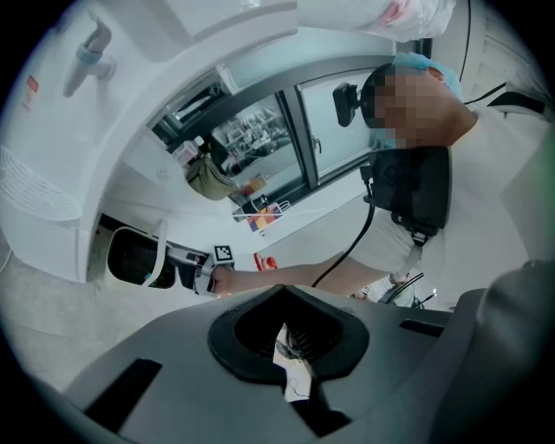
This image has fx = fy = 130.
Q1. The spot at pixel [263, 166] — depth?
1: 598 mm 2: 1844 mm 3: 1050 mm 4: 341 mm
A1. 3: 1050 mm

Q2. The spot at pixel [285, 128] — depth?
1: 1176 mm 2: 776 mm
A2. 2: 776 mm

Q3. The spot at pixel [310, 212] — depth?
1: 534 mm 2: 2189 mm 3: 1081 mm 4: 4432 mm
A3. 3: 1081 mm

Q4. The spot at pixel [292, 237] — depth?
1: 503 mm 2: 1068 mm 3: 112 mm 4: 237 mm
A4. 2: 1068 mm

